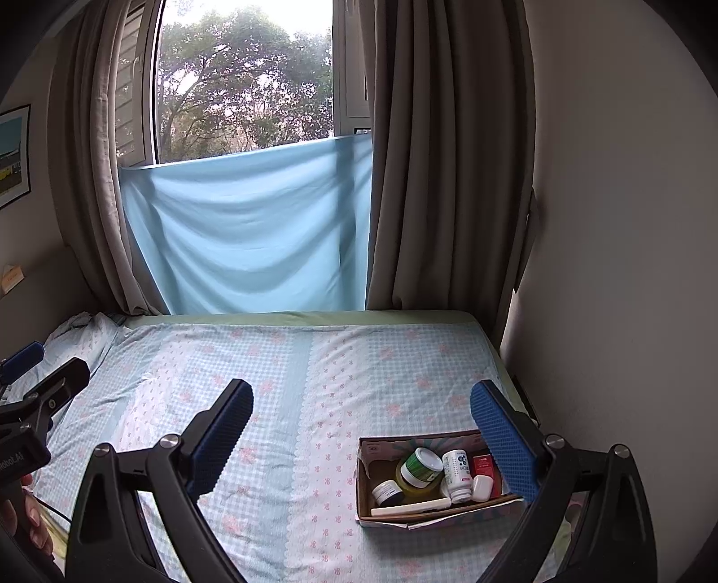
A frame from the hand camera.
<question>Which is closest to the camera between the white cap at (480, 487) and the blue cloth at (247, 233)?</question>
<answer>The white cap.</answer>
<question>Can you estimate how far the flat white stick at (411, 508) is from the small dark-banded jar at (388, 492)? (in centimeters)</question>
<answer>4.8 centimetres.</answer>
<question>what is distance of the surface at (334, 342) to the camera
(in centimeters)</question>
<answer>75.7 centimetres.</answer>
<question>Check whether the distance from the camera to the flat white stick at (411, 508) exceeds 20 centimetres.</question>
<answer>Yes.</answer>
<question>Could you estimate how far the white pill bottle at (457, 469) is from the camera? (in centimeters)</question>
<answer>37.8 centimetres.</answer>
